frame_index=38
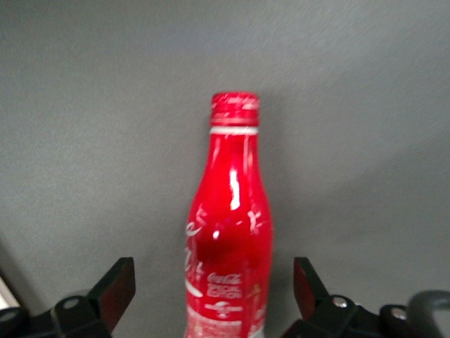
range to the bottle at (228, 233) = 142 millimeters
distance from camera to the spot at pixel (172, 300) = 196 millimeters
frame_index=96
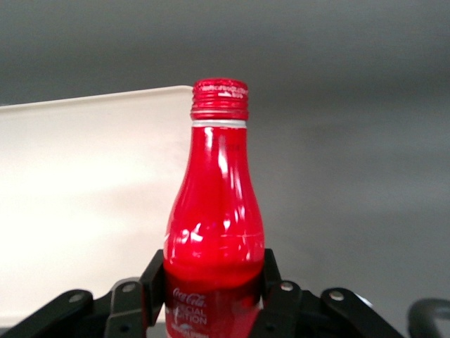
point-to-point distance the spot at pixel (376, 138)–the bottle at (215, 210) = 237 millimeters
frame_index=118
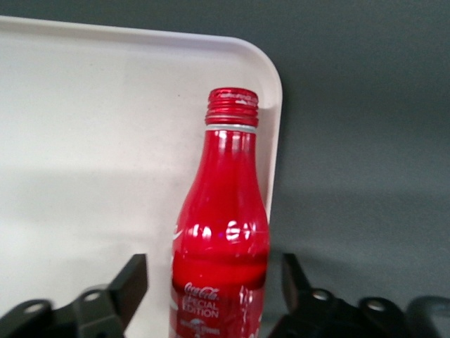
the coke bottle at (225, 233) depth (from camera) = 135 millimeters
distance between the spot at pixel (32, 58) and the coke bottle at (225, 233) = 169 millimeters
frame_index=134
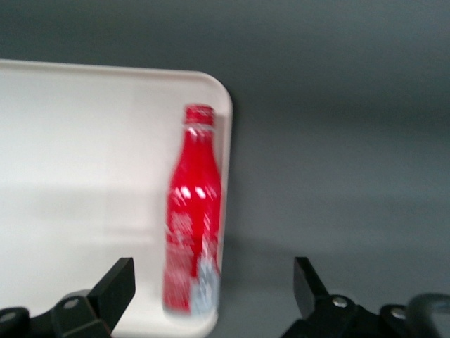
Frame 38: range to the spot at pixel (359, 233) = 186 millimeters
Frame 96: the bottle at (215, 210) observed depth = 123 millimeters
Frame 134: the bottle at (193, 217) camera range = 232 millimeters
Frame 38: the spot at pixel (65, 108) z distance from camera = 181 millimeters
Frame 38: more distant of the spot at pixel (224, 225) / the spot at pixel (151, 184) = the spot at pixel (151, 184)
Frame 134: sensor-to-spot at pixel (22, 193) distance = 274 millimeters
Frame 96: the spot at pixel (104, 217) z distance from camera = 315 millimeters
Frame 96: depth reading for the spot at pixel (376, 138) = 286 millimeters
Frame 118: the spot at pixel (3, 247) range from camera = 179 millimeters
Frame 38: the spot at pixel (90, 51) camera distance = 176 millimeters
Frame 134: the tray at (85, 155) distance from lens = 274 millimeters
